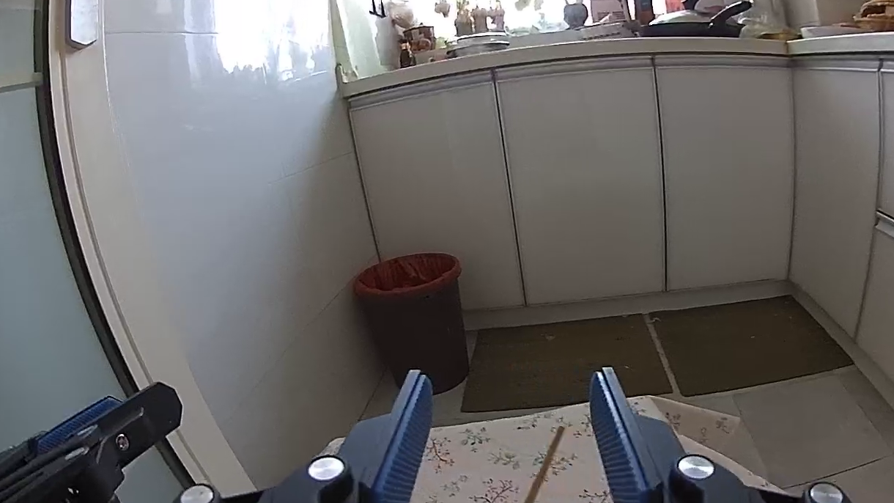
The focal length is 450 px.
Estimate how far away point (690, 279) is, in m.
1.224
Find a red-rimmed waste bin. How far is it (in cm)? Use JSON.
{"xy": [408, 298], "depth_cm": 97.4}
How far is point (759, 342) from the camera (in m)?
1.068
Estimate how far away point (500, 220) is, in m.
1.189
